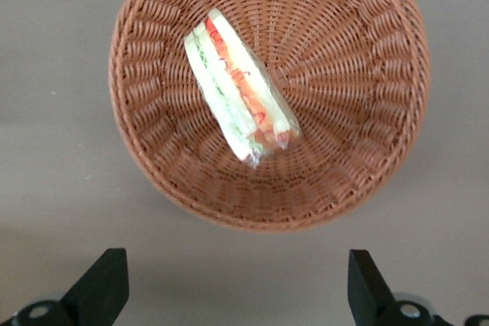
<question>Horizontally in the photo, is the path from the basket @ (363, 14) to the sandwich @ (238, 100) to the right or to the left?</question>
<answer>left</answer>
<question>vertically in the picture, does the basket @ (363, 14) go down or up to reach the sandwich @ (238, 100)?</question>
<answer>down</answer>
